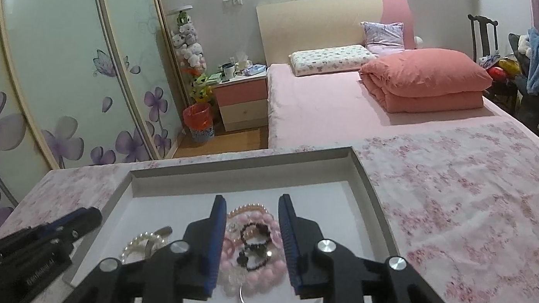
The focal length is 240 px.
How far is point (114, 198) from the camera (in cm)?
28.5
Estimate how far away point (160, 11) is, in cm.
185.4
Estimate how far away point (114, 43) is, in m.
1.242
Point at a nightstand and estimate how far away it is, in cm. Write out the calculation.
Position in the image: (241, 97)
Opposite edges: (238, 75), (246, 128)
Span in pixels = √((246 − 238)² + (128 − 75)²) = 54 px
Real span ≈ 46.4 cm
Depth = focal length × real span / span in pixels = 240 × 46.4 / 54 = 206.2 cm
